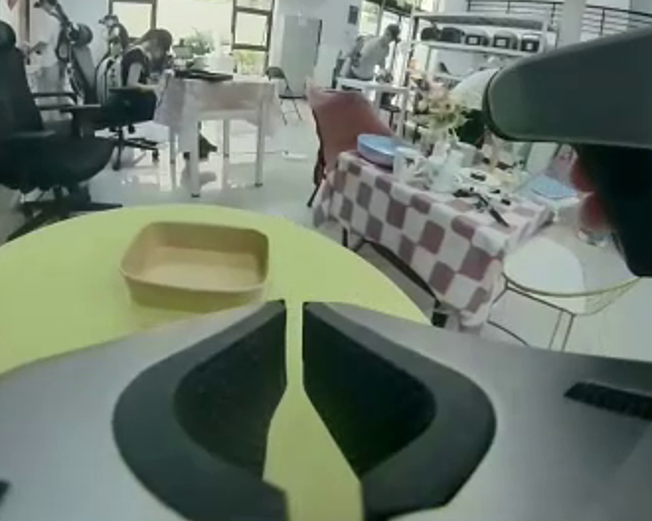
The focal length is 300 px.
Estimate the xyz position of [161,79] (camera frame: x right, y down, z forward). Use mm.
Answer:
(-1371, -1416, 1914)

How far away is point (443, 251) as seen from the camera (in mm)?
837

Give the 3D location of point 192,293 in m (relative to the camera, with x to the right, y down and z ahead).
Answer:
(-0.138, 0.039, 0.306)

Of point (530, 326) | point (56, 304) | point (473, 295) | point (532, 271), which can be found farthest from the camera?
point (530, 326)

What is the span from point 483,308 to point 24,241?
3.350ft

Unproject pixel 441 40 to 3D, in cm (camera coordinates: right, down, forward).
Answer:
(179.5, -304.5, 342.2)

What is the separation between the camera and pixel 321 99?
1.285 m

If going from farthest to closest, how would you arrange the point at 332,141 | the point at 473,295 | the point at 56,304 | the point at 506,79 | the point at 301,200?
the point at 301,200
the point at 332,141
the point at 473,295
the point at 56,304
the point at 506,79

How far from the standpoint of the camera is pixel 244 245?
402 mm

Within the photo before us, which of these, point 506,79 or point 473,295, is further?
point 473,295

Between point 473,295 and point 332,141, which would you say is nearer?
point 473,295

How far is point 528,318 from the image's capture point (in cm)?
161.9

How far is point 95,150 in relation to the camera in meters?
1.225

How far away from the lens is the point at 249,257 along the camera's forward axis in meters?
0.407

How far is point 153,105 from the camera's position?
1.978 meters

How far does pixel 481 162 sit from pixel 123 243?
134.0 cm

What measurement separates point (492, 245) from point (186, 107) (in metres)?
1.705

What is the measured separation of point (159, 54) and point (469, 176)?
2529mm

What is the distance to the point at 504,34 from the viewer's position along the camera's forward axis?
2795 mm

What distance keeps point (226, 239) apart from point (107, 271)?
0.543 feet

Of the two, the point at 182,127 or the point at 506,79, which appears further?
the point at 182,127

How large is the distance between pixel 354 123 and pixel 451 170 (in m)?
0.561

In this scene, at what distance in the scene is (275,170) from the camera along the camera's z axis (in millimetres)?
2579
